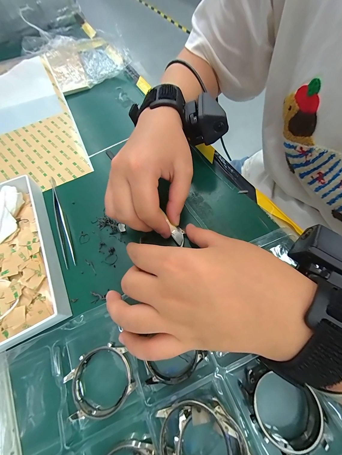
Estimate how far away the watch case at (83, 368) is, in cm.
15.1
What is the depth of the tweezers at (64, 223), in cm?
22.3
